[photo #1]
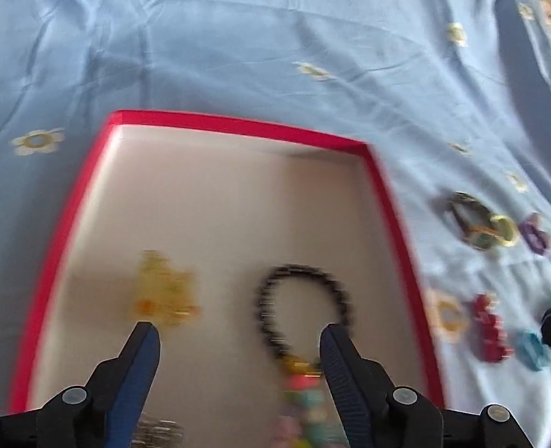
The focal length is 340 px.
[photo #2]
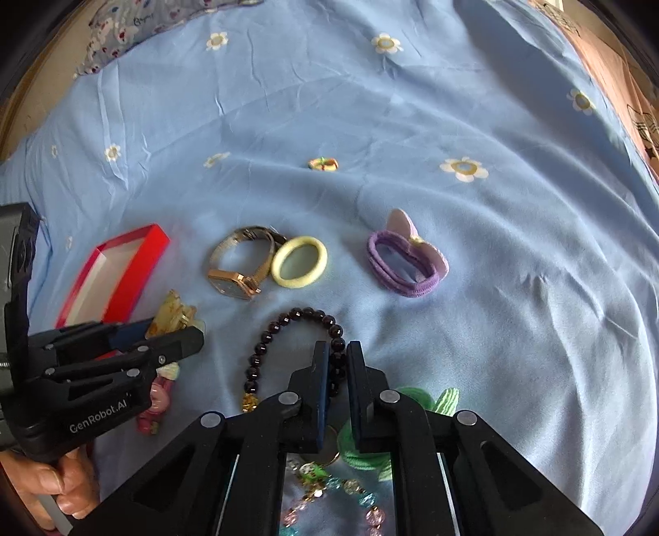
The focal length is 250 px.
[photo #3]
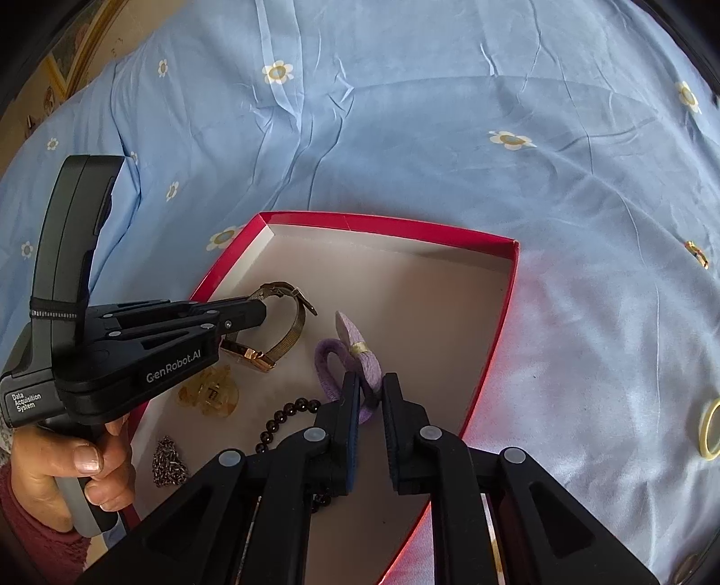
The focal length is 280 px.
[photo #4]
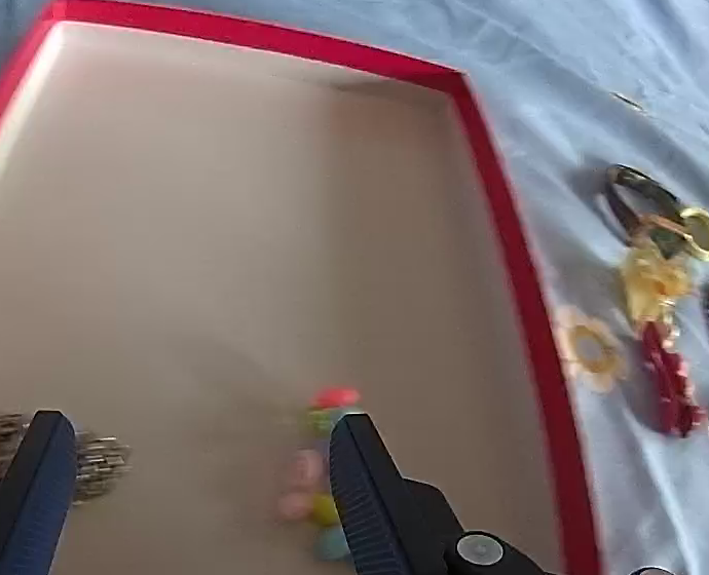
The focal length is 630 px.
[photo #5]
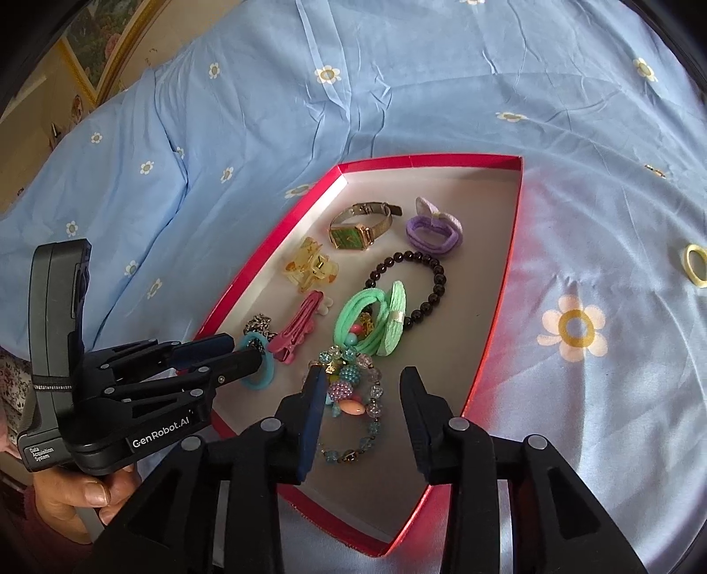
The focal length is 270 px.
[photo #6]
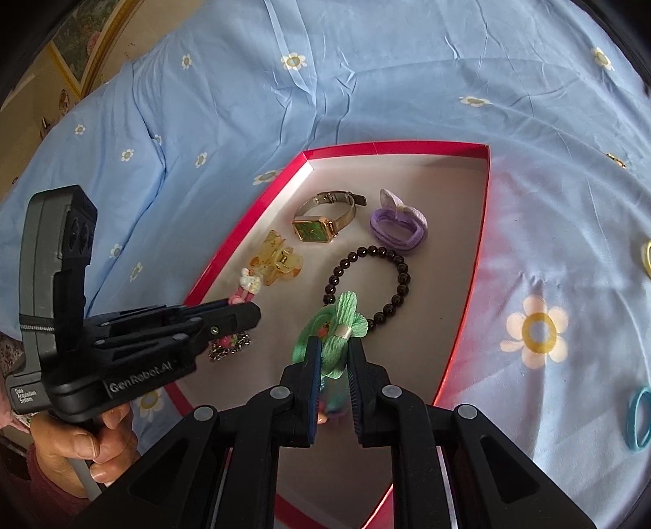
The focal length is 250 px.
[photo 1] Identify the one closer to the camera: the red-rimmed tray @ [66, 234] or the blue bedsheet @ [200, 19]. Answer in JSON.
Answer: {"estimate": "red-rimmed tray"}
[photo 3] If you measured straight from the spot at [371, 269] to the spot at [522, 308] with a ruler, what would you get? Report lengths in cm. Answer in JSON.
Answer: {"estimate_cm": 9.7}
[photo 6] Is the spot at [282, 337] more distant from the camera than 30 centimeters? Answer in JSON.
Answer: {"estimate": false}
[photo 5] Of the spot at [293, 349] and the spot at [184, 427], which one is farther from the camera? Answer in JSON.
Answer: {"estimate": "spot at [293, 349]"}
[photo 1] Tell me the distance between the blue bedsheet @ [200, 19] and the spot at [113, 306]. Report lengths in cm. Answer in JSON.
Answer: {"estimate_cm": 36.0}
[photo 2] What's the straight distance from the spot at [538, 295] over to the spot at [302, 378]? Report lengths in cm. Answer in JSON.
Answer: {"estimate_cm": 13.3}
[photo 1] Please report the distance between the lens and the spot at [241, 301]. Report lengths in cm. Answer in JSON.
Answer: {"estimate_cm": 18.9}
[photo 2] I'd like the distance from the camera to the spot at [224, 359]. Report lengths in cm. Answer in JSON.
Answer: {"estimate_cm": 14.1}
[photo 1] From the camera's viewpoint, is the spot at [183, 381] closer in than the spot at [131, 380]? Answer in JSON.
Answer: {"estimate": false}
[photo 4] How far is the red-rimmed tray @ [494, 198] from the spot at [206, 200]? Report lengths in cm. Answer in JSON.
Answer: {"estimate_cm": 12.3}
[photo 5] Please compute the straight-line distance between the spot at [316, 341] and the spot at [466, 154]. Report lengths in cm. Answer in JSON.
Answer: {"estimate_cm": 21.0}
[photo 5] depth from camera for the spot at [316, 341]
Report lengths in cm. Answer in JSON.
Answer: {"estimate_cm": 18.6}
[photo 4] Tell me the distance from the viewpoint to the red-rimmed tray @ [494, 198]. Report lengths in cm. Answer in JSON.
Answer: {"estimate_cm": 27.0}
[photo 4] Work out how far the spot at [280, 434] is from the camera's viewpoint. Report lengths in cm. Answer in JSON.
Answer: {"estimate_cm": 19.0}
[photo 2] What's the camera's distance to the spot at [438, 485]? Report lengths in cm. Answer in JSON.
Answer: {"estimate_cm": 4.1}
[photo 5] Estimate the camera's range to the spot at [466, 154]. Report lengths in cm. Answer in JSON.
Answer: {"estimate_cm": 21.0}
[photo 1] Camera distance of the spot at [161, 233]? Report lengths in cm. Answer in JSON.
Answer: {"estimate_cm": 20.3}
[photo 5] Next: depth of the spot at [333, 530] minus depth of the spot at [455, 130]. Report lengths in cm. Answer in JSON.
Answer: {"estimate_cm": -19.1}
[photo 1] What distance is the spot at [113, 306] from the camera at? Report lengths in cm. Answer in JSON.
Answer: {"estimate_cm": 16.5}
